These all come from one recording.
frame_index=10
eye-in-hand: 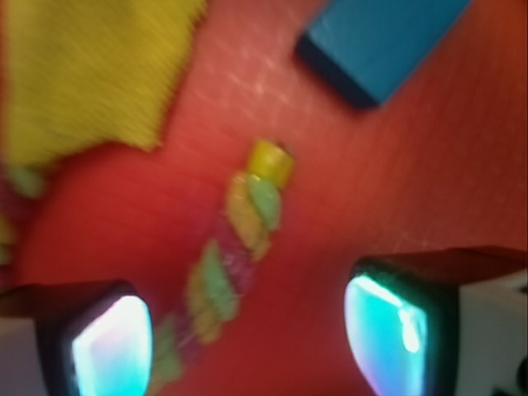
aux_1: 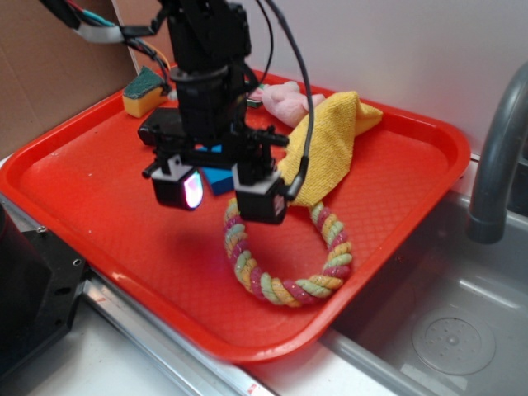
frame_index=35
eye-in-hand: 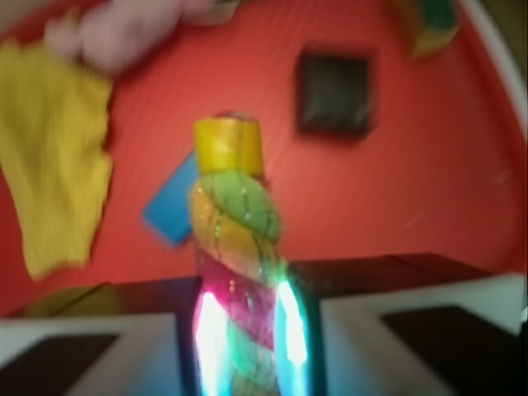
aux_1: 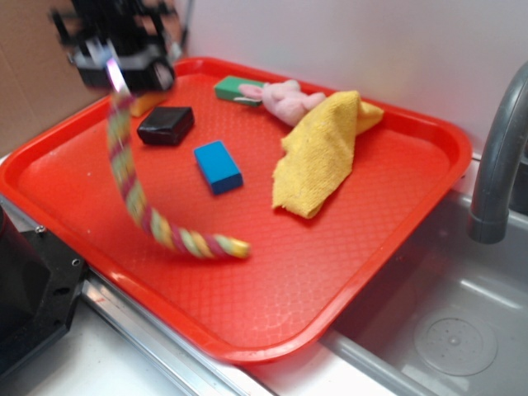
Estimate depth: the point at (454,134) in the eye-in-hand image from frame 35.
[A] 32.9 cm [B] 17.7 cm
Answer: [B]
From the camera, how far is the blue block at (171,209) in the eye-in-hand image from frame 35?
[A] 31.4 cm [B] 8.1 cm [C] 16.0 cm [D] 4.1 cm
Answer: [C]
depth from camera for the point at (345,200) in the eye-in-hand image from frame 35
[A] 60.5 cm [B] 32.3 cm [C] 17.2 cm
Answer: [C]
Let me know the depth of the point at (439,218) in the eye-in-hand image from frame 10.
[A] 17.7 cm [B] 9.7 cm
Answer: [B]
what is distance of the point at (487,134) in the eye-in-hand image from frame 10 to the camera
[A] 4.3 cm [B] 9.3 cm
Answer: [B]
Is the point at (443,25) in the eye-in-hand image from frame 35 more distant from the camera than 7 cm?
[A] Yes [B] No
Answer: [A]
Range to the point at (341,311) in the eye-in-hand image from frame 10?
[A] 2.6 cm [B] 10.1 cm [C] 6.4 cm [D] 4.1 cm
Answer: [B]
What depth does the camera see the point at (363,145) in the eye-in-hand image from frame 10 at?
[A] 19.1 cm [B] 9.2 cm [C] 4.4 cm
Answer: [B]
